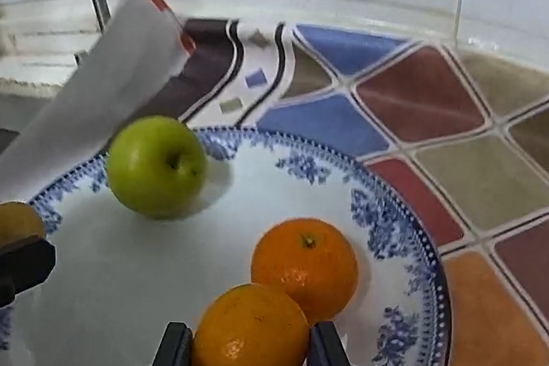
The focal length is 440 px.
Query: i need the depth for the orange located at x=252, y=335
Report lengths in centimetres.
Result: The camera is 10.8 cm from the orange located at x=252, y=335.
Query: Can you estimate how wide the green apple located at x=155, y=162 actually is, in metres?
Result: About 0.048 m, judging by the image.
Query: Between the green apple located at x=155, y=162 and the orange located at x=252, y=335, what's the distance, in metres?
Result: ~0.113 m
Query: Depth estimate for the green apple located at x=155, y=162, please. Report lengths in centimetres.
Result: The camera is 19.6 cm from the green apple located at x=155, y=162.
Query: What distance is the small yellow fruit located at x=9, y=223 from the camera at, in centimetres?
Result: It's about 14.9 cm away.
